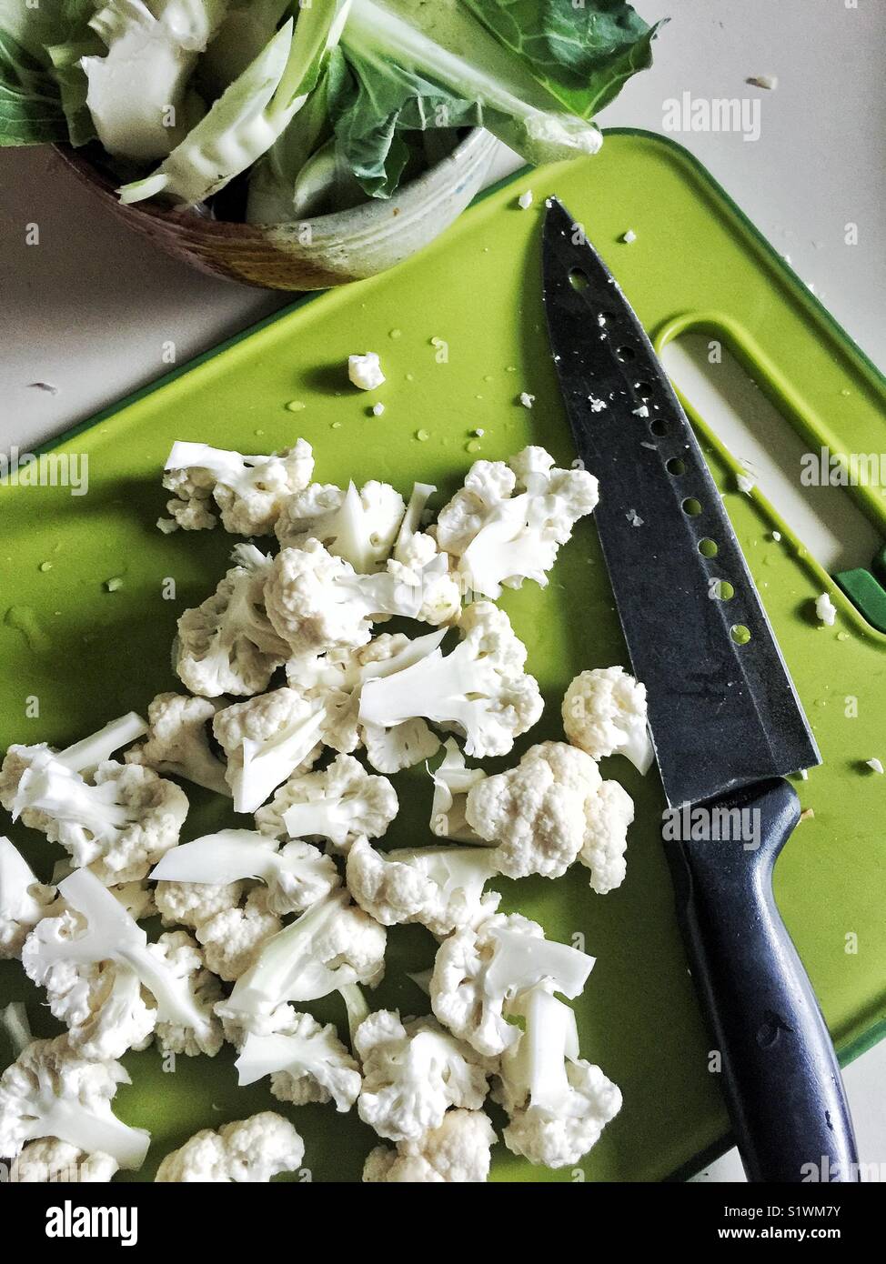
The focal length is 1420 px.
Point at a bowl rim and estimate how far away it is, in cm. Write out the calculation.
Position in the image: (318, 223)
Edges: (80, 177), (489, 155)
Apparent size = sqrt((489 - 80)^2 + (177 - 155)^2) = 410 px
Physical size: about 11.7 cm
Distance from the camera = focal length * physical size / apparent size = 1420 * 11.7 / 410 = 40.5 cm
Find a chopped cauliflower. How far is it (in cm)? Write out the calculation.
Position in the image: (125, 986)
Edges: (42, 920), (219, 1047)
Apparent size = sqrt((219 - 42)^2 + (1047 - 920)^2) = 218 px
Physical size: about 6.4 cm
Distance from the camera = focal length * physical size / apparent size = 1420 * 6.4 / 218 = 41.7 cm
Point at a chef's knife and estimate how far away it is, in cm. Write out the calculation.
Position in the image: (703, 715)
Edges: (551, 198), (809, 1177)
Apparent size = sqrt((809 - 551)^2 + (1177 - 198)^2) = 1012 px
Physical size: about 31.4 cm
Distance from the camera = focal length * physical size / apparent size = 1420 * 31.4 / 1012 = 44.1 cm
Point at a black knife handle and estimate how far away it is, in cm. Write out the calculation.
Position in the image: (759, 992)
Edges: (717, 803), (800, 1178)
Apparent size = sqrt((800 - 717)^2 + (1178 - 803)^2) = 384 px
Physical size: about 11.5 cm
Distance from the camera = focal length * physical size / apparent size = 1420 * 11.5 / 384 = 42.5 cm
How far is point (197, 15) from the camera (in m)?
0.376
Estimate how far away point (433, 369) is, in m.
0.466
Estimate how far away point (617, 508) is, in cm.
44.9
